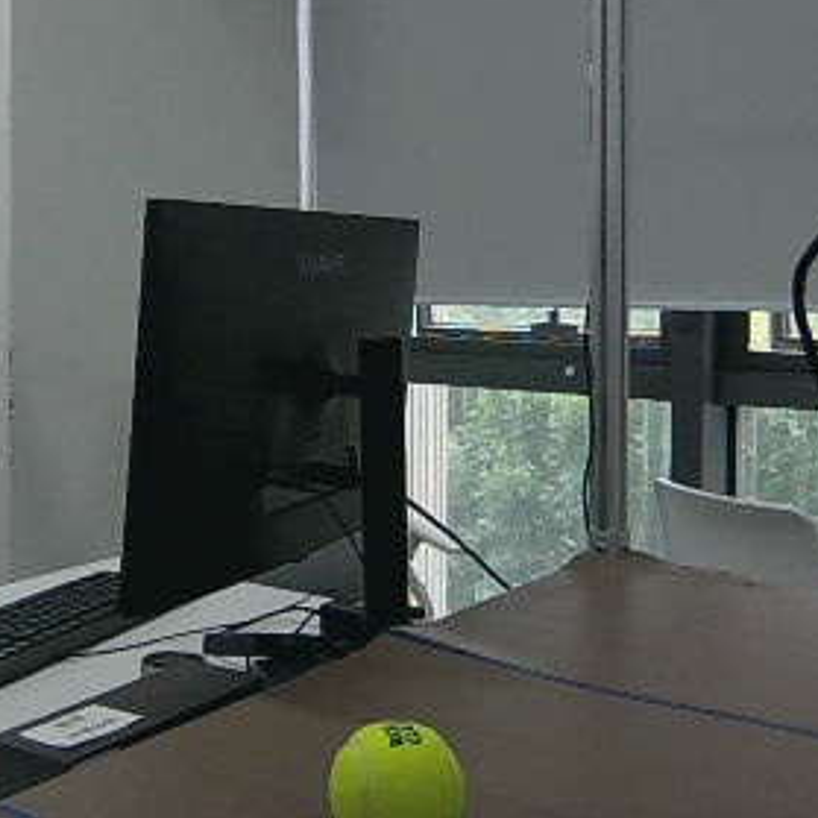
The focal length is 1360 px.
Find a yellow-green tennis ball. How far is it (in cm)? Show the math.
Pixel: (397, 781)
Opposite edges: (329, 790), (461, 790)
Size in the image = 461 - 329 = 132 px
Physical size ≈ 6.6 cm
Depth = focal length * physical size / size in the image = 1360 * 6.6 / 132 = 68.0 cm
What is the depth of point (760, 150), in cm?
245.5
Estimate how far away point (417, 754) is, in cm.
67.8
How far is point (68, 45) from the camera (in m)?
2.53
